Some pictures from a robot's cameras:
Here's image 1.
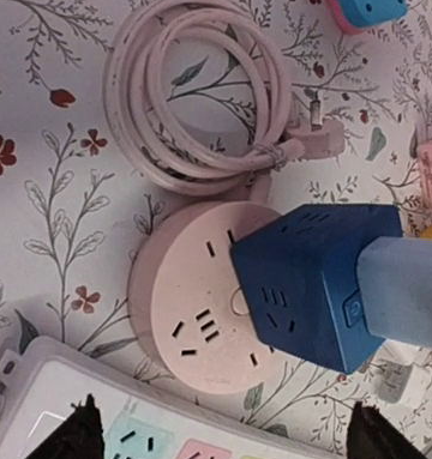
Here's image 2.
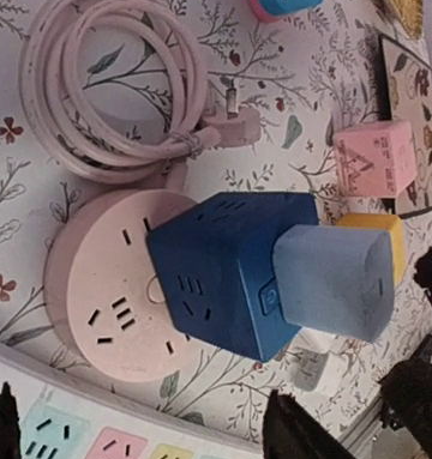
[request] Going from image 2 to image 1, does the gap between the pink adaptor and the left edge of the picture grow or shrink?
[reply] grow
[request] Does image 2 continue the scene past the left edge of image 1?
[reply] no
